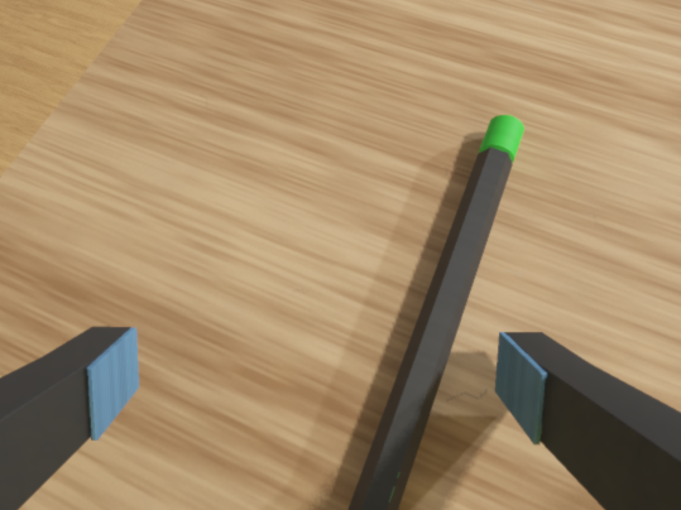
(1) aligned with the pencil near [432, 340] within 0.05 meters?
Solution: yes
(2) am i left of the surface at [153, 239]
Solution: no
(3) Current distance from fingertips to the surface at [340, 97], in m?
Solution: 0.094
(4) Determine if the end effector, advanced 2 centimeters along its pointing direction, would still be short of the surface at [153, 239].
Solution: yes
